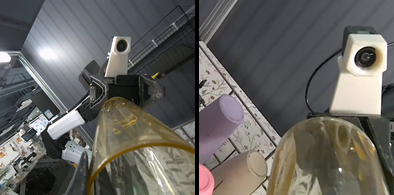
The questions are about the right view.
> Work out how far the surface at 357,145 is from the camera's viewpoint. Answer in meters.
0.173 m.
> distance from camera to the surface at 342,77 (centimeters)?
24.6 cm.
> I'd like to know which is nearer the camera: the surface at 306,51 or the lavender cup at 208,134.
The lavender cup at 208,134.
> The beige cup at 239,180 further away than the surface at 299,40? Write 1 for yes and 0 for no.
0
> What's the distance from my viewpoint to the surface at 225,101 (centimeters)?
48.1 cm.
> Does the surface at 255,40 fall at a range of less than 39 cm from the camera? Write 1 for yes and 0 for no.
0
